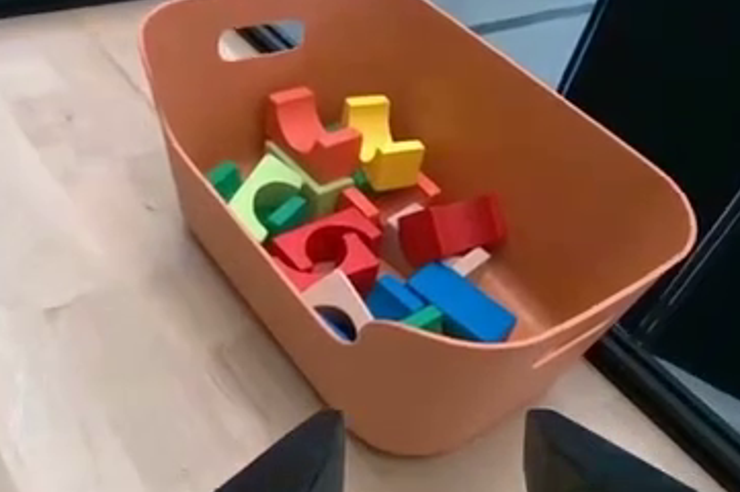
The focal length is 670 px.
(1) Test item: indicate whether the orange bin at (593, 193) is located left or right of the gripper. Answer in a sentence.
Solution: To center on the orange bin at (593, 193), the arm must translate right.
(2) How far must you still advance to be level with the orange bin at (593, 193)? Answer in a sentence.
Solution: For the fingertips to be even with the orange bin at (593, 193), the arm must advance 26.5 cm.
